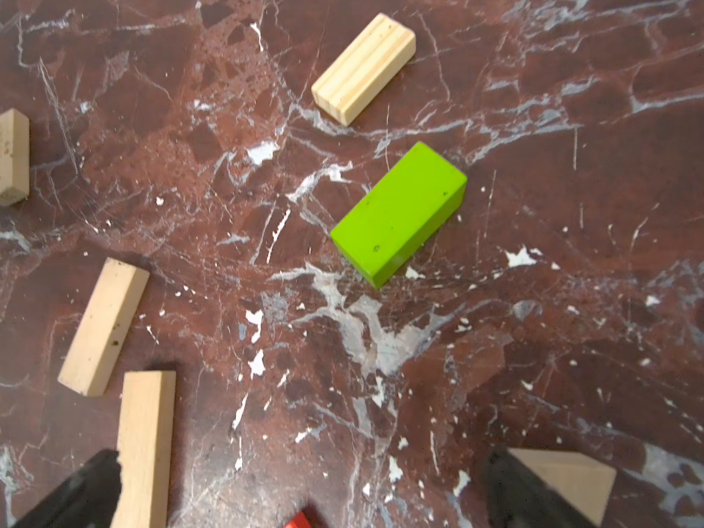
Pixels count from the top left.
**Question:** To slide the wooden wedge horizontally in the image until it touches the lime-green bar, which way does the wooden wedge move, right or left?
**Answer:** Left

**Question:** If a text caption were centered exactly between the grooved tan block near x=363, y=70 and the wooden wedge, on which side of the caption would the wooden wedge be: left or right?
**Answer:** Right

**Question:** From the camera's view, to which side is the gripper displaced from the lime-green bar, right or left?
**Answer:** Left

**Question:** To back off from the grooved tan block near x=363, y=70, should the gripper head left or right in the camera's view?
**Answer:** Left

